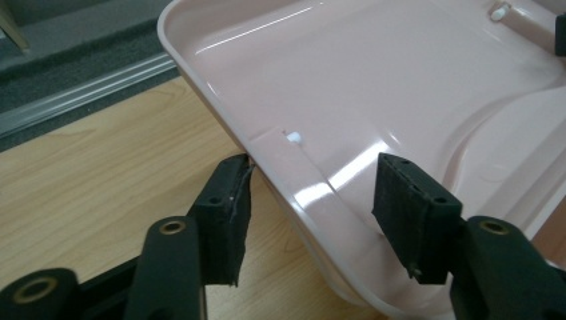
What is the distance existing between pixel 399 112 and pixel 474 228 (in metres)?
0.11

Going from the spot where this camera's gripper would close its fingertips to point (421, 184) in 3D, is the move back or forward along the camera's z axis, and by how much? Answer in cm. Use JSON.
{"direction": "back", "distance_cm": 3.6}

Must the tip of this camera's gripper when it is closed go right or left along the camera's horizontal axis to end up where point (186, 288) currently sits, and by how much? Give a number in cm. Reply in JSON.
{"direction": "left", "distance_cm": 2.6}

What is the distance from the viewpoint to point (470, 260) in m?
0.06

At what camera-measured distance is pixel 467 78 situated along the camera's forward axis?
178mm

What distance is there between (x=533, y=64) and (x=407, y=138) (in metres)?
0.10

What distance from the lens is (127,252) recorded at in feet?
0.64

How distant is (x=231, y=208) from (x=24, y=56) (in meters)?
1.41

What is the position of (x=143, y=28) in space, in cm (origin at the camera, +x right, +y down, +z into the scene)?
(-56.7, -53.4, 116.7)

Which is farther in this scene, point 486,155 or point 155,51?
point 155,51

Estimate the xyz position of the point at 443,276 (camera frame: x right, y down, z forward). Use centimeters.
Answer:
(4.2, 3.1, 7.5)

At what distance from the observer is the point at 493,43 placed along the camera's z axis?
19.1 centimetres

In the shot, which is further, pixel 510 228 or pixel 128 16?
pixel 128 16

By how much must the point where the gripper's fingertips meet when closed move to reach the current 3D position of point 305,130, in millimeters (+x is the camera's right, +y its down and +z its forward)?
(2, -24, 41)

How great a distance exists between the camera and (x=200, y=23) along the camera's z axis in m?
0.17

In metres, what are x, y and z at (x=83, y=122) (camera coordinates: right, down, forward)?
(-0.168, -0.032, 0.241)

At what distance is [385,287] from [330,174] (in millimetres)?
57

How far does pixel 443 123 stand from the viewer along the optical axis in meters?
0.16

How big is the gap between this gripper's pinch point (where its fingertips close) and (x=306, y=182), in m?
0.01

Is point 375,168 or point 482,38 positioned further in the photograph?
point 482,38

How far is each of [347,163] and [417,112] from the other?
0.06 metres

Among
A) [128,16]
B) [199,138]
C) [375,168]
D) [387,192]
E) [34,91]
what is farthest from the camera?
[128,16]

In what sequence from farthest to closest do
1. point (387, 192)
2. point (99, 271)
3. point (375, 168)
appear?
point (99, 271)
point (375, 168)
point (387, 192)

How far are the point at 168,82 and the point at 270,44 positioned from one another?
13.2 cm

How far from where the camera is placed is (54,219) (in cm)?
20.1

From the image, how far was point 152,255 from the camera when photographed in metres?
0.06

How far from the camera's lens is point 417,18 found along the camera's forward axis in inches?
7.92
